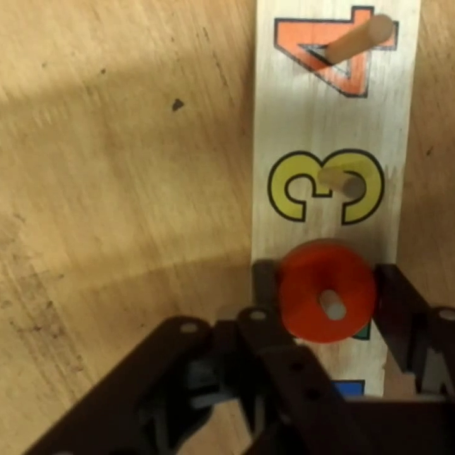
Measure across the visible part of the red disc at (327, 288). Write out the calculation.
Physical span ~ 3.7 cm
Edge pixels: (327, 239), (327, 343)
Span in pixels = 343 - 239 = 104 px
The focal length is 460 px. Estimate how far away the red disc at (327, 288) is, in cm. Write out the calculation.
Depth = focal length * physical span / span in pixels = 460 * 3.7 / 104 = 16.4 cm
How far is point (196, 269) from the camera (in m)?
0.180
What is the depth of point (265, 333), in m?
0.117
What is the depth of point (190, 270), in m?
0.181
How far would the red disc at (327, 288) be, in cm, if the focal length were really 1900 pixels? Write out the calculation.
Depth = focal length * physical span / span in pixels = 1900 * 3.7 / 104 = 67.6 cm
